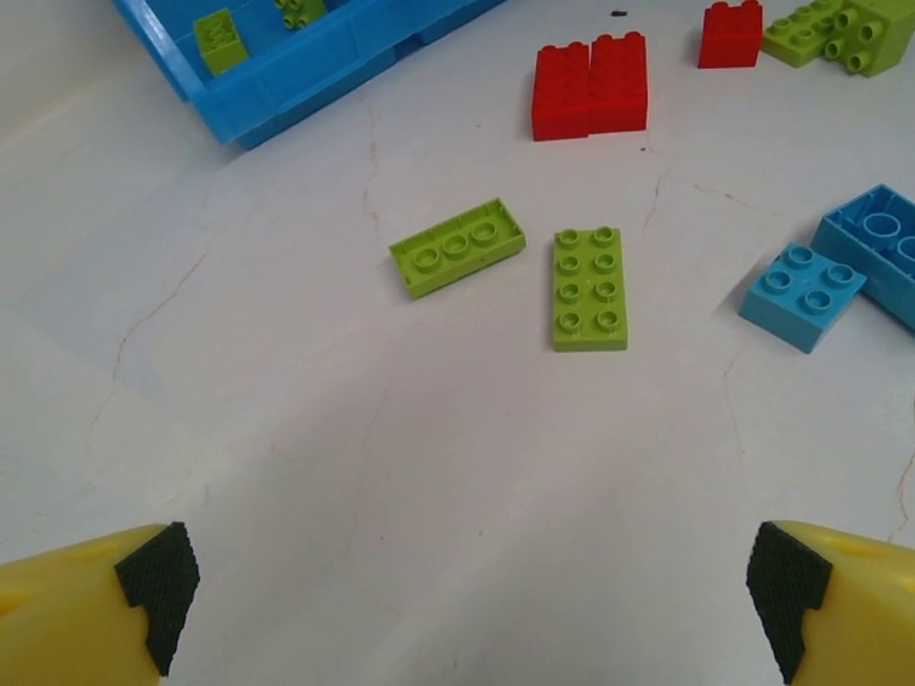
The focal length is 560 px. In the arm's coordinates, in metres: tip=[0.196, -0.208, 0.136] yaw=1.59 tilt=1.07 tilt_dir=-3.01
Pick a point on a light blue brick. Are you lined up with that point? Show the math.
Light blue brick: at (804, 296)
Going straight down, the gripper lands at: (538, 643)
Gap right in the image ≈ 0.114 m
Gap up in the image ≈ 0.113 m
Image right, in the arm's axes = (cos(yaw), sin(yaw)) = (cos(1.59), sin(1.59)) = (-0.019, 1.000)
Image up, in the arm's axes = (-sin(yaw), cos(yaw)) = (-1.000, -0.019)
Move = gap right × image right + gap up × image up = 0.114 × (-0.019, 1.000) + 0.113 × (-1.000, -0.019) = (-0.115, 0.112) m
New position = tip + move = (0.196, -0.208) + (-0.115, 0.112) = (0.081, -0.096) m
Length of the move = √((-0.115)² + 0.112²) = 0.161 m
Lined up (within 0.02 m)? 0.161 ≥ 0.02, so no
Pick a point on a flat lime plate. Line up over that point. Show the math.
Flat lime plate: at (458, 246)
Going straight down, the gripper lands at: (538, 643)
Gap right in the image ≈ -0.025 m
Gap up in the image ≈ 0.180 m
Image right, in the arm's axes = (cos(yaw), sin(yaw)) = (cos(1.59), sin(1.59)) = (-0.019, 1.000)
Image up, in the arm's axes = (-sin(yaw), cos(yaw)) = (-1.000, -0.019)
Move = gap right × image right + gap up × image up = -0.025 × (-0.019, 1.000) + 0.180 × (-1.000, -0.019) = (-0.180, -0.028) m
New position = tip + move = (0.196, -0.208) + (-0.180, -0.028) = (0.016, -0.236) m
Length of the move = √((-0.180)² + (-0.028)²) = 0.182 m
Already lined up (within 0.02 m)? 0.182 ≥ 0.02, so no
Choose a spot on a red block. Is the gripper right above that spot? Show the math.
Red block: at (589, 86)
Going straight down, the gripper lands at: (538, 643)
Gap right in the image ≈ 0.054 m
Gap up in the image ≈ 0.277 m
Image right, in the arm's axes = (cos(yaw), sin(yaw)) = (cos(1.59), sin(1.59)) = (-0.019, 1.000)
Image up, in the arm's axes = (-sin(yaw), cos(yaw)) = (-1.000, -0.019)
Move = gap right × image right + gap up × image up = 0.054 × (-0.019, 1.000) + 0.277 × (-1.000, -0.019) = (-0.278, 0.049) m
New position = tip + move = (0.196, -0.208) + (-0.278, 0.049) = (-0.082, -0.159) m
Length of the move = √((-0.278)² + 0.049²) = 0.282 m
Lined up (within 0.02 m)? 0.282 ≥ 0.02, so no
